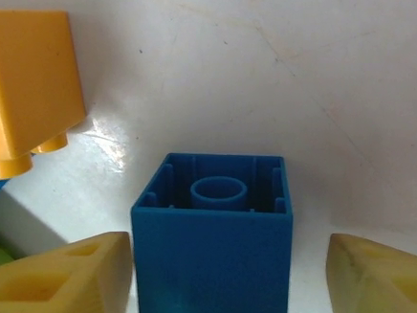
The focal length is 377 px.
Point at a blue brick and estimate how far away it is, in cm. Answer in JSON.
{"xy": [210, 270], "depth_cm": 7.7}
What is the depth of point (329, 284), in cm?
9.0
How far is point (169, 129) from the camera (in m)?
0.102
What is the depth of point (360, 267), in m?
0.073
